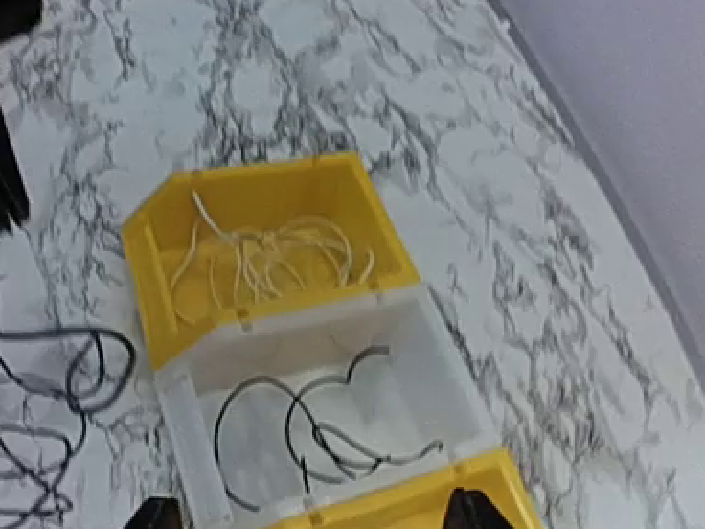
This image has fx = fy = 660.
To get to the yellow tray at pixel <269, 196>, what vertical direction in the photo does the translucent white bin at pixel <409, 403> need to move in?
a. up b. down
-> a
With the yellow tray at pixel <269, 196> as the goal, is the required motion of the translucent white bin at pixel <409, 403> to the left or to the right in the image?
a. right b. left
-> b
If the gripper travels 10 cm the way it's pointing, do its fingertips stop short of the point level with the translucent white bin at pixel <409, 403>?
a. No b. Yes
-> b
Would the fingertips stop short of the yellow tray at pixel <269, 196> with the gripper advancing 63 cm?
a. No b. Yes
-> a
